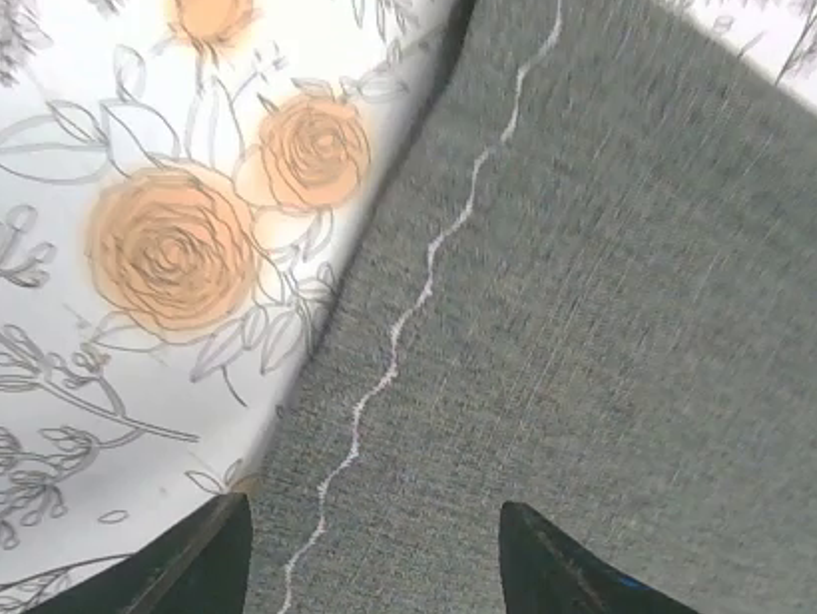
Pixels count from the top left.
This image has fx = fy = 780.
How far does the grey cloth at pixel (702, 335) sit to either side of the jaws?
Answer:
10.0 centimetres to the right
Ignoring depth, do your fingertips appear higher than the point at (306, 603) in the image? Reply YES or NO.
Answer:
YES
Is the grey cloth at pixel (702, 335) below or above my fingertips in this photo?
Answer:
above
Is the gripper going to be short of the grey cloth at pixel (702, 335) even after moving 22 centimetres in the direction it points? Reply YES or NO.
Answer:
NO
